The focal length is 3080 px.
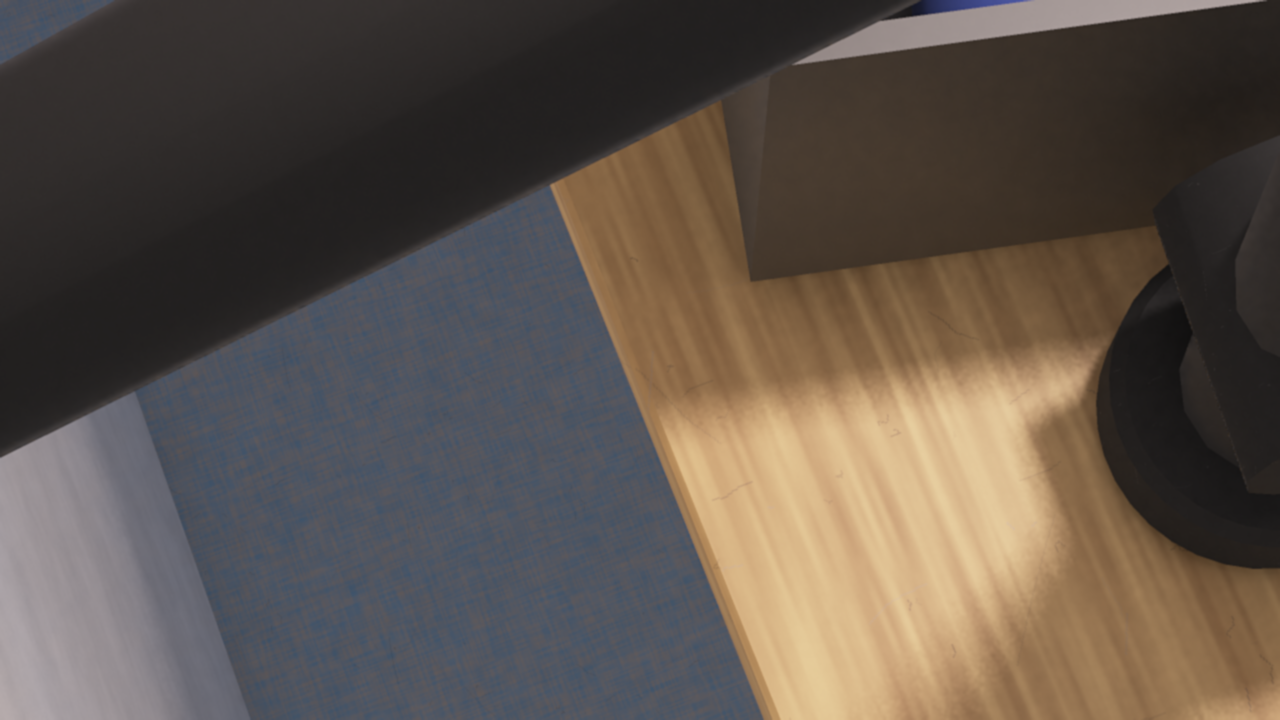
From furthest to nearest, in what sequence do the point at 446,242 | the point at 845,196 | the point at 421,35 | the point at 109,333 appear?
the point at 446,242 → the point at 845,196 → the point at 109,333 → the point at 421,35

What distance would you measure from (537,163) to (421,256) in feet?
4.770

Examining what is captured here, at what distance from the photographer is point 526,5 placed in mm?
423

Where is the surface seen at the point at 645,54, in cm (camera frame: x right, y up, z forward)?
(0.1, 4.2, 42.5)

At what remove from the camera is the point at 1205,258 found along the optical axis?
0.789 metres

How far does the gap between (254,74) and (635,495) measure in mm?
1416

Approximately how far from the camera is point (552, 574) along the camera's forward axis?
183.4 cm

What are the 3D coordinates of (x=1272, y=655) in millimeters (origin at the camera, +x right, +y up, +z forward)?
(182, -85, 886)

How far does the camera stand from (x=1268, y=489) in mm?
808

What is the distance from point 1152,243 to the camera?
92.2 cm

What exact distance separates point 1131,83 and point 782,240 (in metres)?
0.126

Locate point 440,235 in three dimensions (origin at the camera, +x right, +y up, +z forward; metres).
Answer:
(-0.030, 0.019, 0.462)

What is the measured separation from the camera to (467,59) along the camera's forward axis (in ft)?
1.403

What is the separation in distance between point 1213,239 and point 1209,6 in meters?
0.063

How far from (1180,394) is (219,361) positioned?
1083mm

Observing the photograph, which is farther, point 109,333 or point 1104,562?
point 1104,562

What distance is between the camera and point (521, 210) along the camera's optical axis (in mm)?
1899

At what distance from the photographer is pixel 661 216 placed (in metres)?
0.925

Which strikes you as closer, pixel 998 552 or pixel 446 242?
pixel 998 552

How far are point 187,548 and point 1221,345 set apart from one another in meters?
1.113

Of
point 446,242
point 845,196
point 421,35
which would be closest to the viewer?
point 421,35

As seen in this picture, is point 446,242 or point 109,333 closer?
point 109,333

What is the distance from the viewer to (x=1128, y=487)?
2.905 feet
